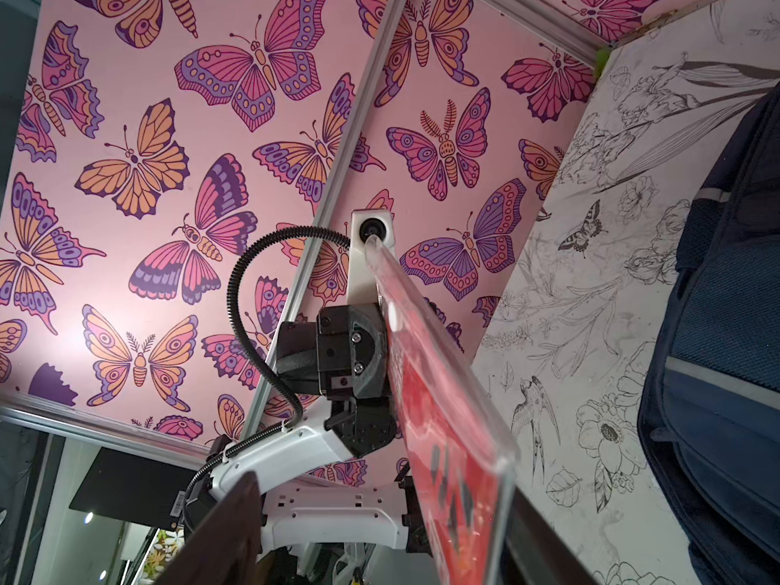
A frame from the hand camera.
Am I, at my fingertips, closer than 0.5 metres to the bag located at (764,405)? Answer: Yes
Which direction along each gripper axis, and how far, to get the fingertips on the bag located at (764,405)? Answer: 0.251 metres to the right, 0.077 metres down, 0.105 metres forward
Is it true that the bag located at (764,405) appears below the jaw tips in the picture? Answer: No
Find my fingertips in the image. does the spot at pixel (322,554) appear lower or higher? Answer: Lower
